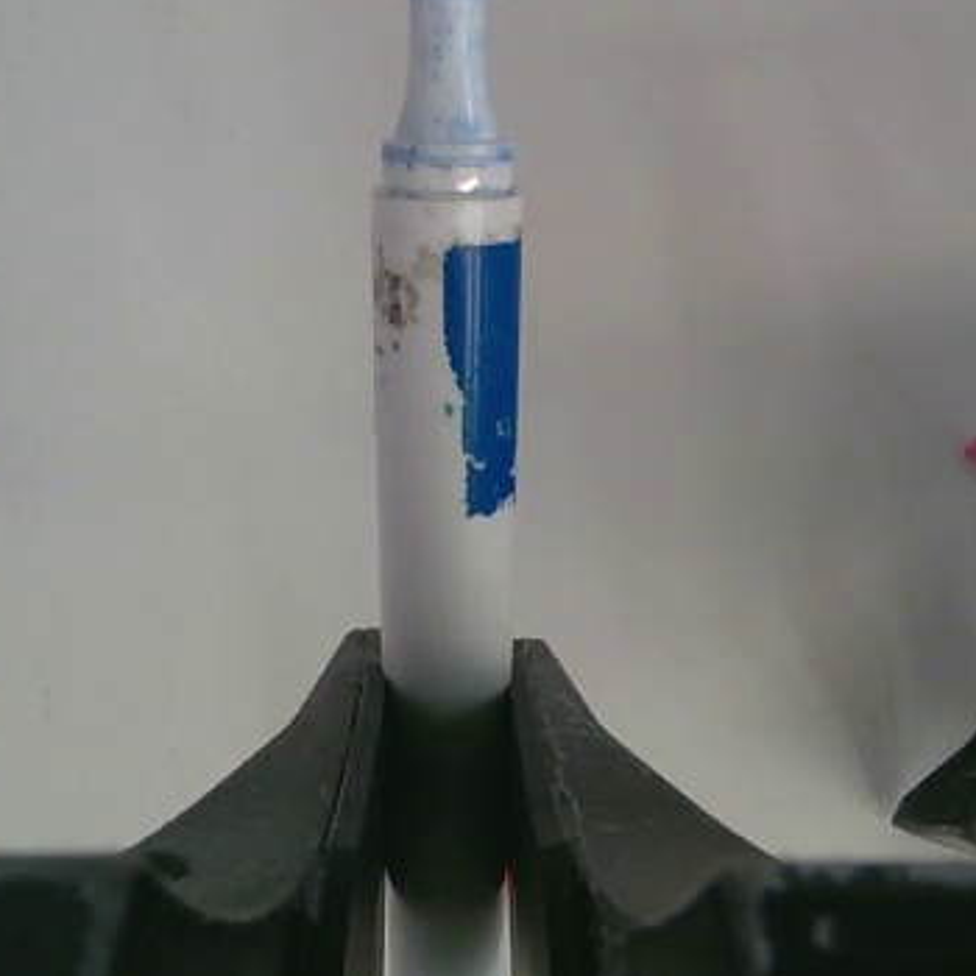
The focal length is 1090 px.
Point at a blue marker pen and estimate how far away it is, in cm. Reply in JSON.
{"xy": [441, 204], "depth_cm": 10.1}
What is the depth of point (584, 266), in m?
0.449
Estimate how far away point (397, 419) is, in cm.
10.9
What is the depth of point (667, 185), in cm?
46.7
